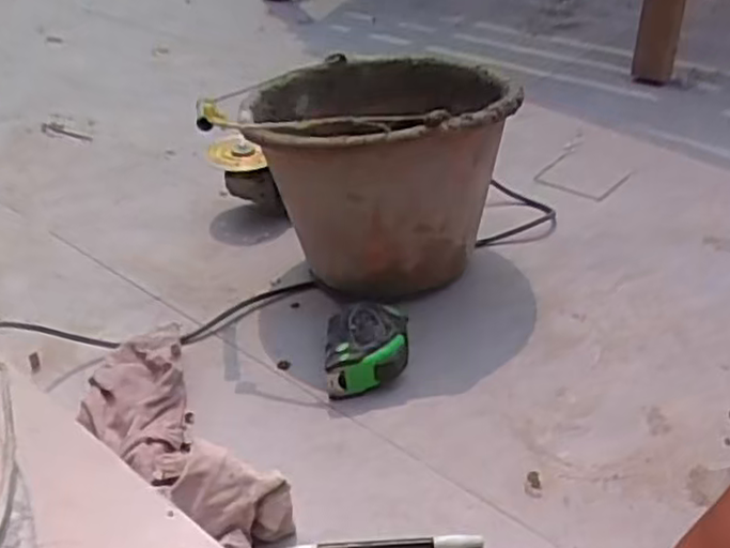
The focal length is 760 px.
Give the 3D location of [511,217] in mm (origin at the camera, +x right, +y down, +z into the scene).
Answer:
(173, -66, 894)

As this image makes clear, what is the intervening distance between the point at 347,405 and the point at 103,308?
315mm

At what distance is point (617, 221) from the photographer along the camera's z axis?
91.7cm

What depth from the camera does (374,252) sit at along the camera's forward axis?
2.471ft

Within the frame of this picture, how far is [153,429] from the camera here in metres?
0.62

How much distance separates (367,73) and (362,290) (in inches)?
10.14

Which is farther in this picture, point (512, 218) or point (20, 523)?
point (512, 218)

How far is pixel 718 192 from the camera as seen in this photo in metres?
0.96

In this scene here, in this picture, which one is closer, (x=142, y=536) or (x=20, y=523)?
(x=20, y=523)

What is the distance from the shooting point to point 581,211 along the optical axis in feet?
3.03

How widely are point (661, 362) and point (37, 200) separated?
0.78 meters

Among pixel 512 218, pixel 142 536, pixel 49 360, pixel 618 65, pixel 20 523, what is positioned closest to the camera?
pixel 20 523

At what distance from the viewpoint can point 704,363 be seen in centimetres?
71.6

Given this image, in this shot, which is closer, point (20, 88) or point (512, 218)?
point (512, 218)

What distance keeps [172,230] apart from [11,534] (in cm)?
69.1

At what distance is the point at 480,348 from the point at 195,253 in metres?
0.36

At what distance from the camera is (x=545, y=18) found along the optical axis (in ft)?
4.89

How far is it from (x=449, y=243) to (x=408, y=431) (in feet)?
0.71

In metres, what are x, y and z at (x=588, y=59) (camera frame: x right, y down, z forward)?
(0.390, -0.374, 1.323)

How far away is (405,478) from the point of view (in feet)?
2.02

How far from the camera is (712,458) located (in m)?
0.62

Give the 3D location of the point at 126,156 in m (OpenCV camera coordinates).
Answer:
(-0.340, -0.167, 1.081)

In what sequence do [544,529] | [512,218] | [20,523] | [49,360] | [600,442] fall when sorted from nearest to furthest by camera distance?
[20,523]
[544,529]
[600,442]
[49,360]
[512,218]
